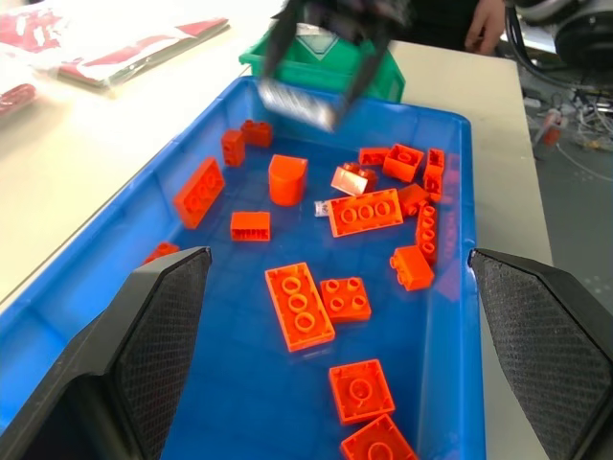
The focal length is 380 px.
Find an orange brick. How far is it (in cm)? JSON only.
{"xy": [305, 323], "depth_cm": 24.1}
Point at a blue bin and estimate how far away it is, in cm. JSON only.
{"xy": [256, 402], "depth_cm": 21.6}
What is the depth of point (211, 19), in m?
0.633
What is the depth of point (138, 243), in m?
0.259
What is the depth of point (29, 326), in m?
0.189
